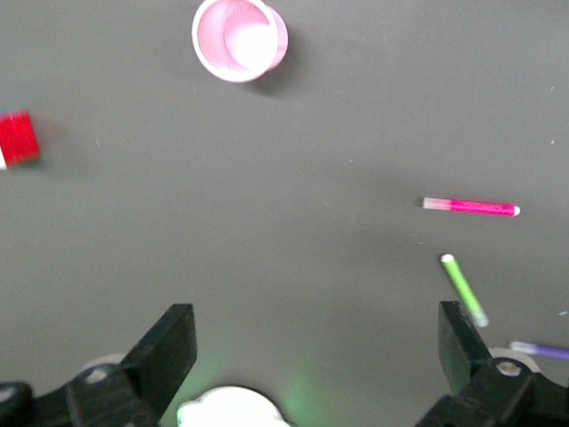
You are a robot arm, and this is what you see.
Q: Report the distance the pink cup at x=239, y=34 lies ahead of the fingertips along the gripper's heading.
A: Roughly 14.9 in.
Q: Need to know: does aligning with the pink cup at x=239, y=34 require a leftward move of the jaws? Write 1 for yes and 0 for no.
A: 1
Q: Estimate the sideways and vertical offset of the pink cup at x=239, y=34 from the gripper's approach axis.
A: 4.8 in left; 7.9 in up.
